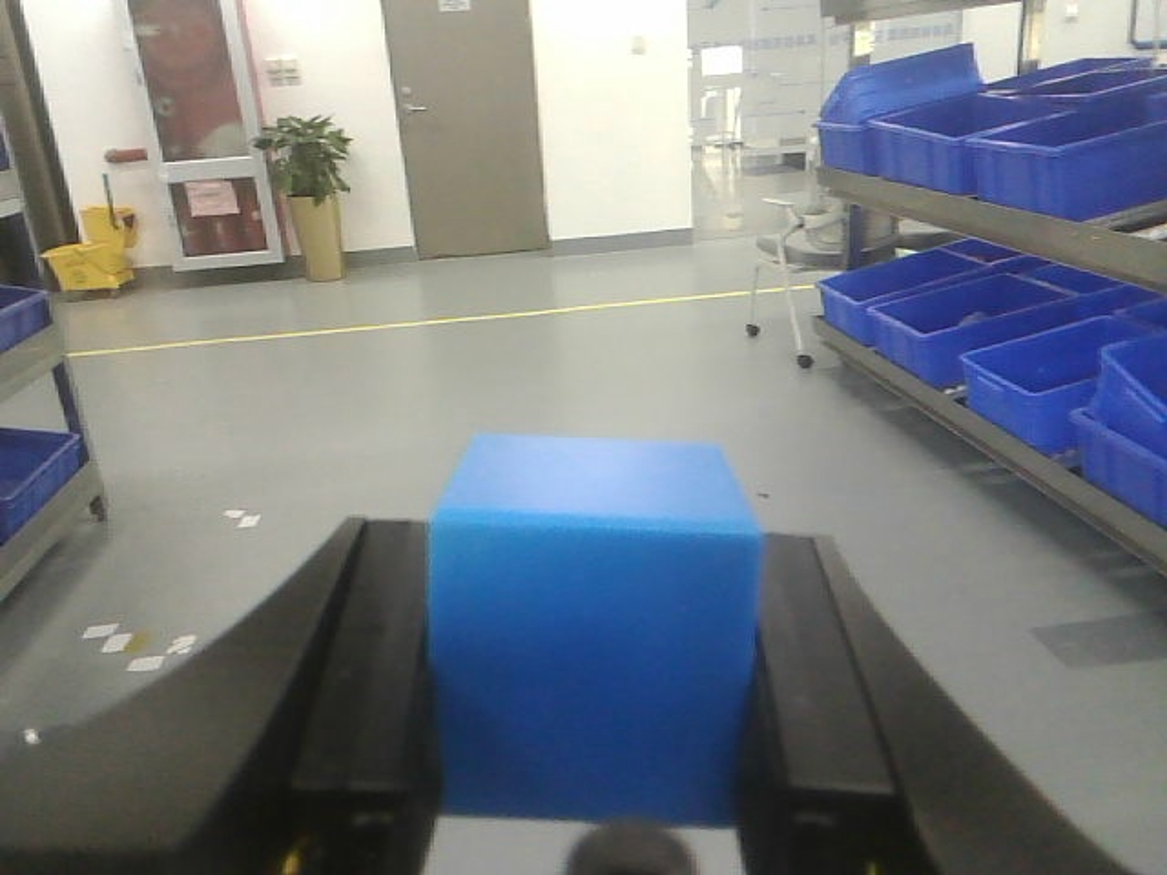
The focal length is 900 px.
Wider than 2 inches? I mean the blue block at 597,564. True or false? Answer: false
Where along the depth axis is the blue block at 597,564, counting from the camera? Answer: The camera is 3.5 inches from the blue block at 597,564.
